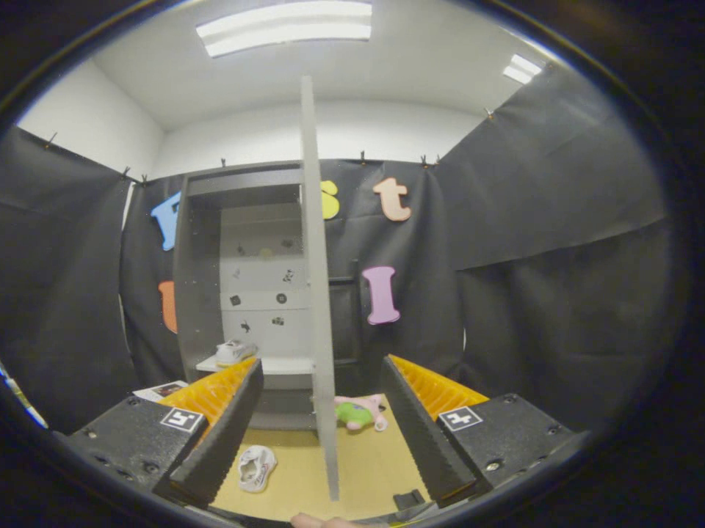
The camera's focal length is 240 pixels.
What's the depth of the shoe cabinet at (241, 293) in this frame? Report lengths in centimetres.
Approx. 78.3 centimeters.
What distance is the pink-and-green soft toy at (360, 411) from the camera at? Report lengths in centimetres.
Approx. 65.4 centimeters.
Which one's further back, the spot at (225, 156) or the spot at (411, 268)?
The spot at (225, 156).
For the spot at (349, 258) and the spot at (216, 424), how much farther from the camera is the first? Report lengths in centimetres.
Approx. 106.7 centimeters.
Of the two, the spot at (421, 268) and the spot at (243, 302), which one is farther back?
The spot at (421, 268).
The spot at (164, 205) is how far from the camera? Report lengths in centimetres.
Approx. 98.5 centimeters.
What distance is there between the shoe cabinet at (241, 293) and the pink-and-green soft toy at (360, 411)? Report lengths in centimetres.
Approx. 63.4 centimeters.
